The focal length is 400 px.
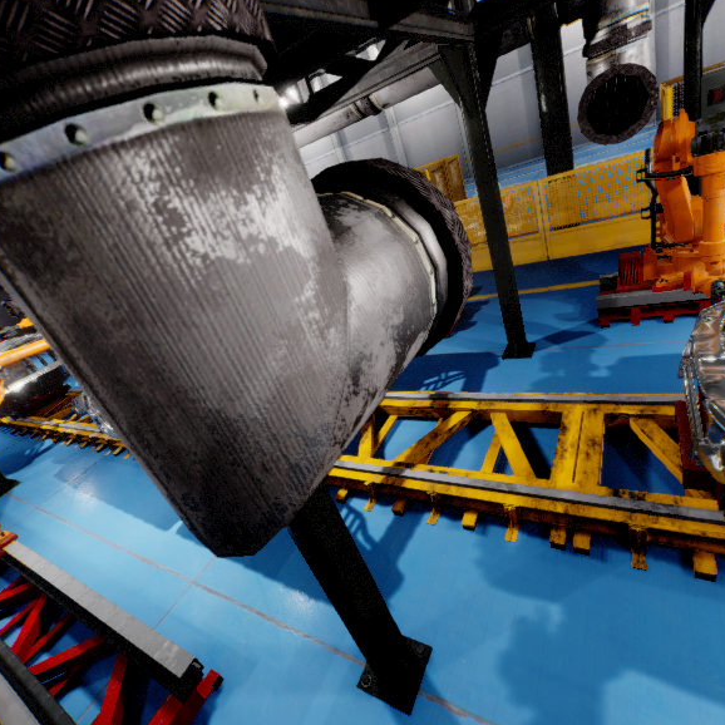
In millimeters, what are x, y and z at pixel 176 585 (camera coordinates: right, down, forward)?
(-1728, 2069, 3744)

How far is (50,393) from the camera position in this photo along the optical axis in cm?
1020

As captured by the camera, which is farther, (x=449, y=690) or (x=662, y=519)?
(x=662, y=519)

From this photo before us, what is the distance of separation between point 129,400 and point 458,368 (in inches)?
201

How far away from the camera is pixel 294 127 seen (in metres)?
5.11

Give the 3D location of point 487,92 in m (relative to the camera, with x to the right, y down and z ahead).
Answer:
(1.24, -2.69, 3.99)

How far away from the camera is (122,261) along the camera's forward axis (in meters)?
0.47

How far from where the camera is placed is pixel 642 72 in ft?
10.6

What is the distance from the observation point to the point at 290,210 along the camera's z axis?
0.57m

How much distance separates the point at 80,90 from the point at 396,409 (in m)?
4.45

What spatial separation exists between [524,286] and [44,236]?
7.45m

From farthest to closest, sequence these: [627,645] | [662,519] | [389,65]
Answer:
[389,65] → [662,519] → [627,645]

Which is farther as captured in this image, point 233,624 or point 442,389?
point 442,389

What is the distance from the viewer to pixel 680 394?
3380mm

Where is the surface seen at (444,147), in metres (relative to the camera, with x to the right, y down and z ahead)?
(4.66, -12.16, 22.69)

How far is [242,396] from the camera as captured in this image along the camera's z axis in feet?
1.86

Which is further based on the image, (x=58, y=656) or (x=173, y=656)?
(x=58, y=656)

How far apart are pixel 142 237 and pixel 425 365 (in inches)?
214

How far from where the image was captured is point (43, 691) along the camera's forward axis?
2.88 meters

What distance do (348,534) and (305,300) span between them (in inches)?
67.2

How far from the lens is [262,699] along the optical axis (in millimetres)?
2624

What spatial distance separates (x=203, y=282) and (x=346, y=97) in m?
5.08

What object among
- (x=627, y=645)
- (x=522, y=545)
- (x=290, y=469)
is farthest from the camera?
(x=522, y=545)
